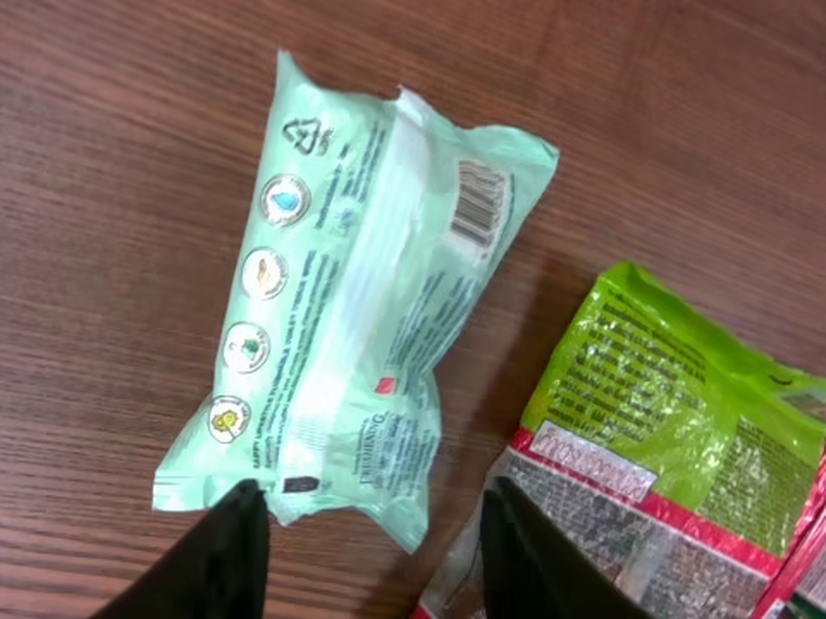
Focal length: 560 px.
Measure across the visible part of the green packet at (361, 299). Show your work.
True size ~ 11.9 cm
Opposite edges: (297, 518), (421, 98)
Size in pixels = sqrt((421 - 297)**2 + (518 - 98)**2) = 438 px
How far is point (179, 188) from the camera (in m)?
0.161
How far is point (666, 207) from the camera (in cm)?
20.3
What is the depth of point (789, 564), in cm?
23.4
